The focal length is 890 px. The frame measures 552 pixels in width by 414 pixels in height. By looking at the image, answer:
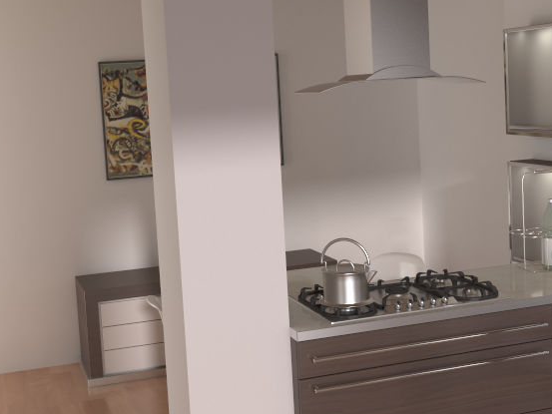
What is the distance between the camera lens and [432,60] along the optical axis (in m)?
6.41

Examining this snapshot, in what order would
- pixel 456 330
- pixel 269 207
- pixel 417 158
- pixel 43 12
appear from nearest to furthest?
pixel 269 207, pixel 456 330, pixel 43 12, pixel 417 158

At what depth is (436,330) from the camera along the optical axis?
346cm

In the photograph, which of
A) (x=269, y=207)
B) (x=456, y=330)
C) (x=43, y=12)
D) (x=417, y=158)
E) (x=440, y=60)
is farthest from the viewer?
(x=417, y=158)

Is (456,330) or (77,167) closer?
(456,330)

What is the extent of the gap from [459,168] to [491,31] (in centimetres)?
102

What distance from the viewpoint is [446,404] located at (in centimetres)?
351

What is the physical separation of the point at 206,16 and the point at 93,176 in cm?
305

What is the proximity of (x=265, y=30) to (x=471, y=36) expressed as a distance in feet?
10.1

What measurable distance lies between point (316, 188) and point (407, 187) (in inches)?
29.1

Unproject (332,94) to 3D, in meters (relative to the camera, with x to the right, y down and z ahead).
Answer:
(0.41, -0.82, 6.45)

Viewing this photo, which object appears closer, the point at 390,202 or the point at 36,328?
the point at 36,328

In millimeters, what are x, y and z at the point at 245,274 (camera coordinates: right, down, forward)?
(-114, 248, 3259)

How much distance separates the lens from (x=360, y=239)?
666cm

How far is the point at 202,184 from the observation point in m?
3.17

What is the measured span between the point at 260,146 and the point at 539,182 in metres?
2.21

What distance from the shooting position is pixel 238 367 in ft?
10.8

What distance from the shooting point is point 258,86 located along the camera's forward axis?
3192 mm

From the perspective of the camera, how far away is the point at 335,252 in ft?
21.7

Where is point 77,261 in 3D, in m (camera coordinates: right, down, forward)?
(-1.35, 0.37, 5.98)

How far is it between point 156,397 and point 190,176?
8.27 feet

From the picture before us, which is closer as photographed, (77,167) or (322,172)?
(77,167)

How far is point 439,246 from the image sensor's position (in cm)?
660
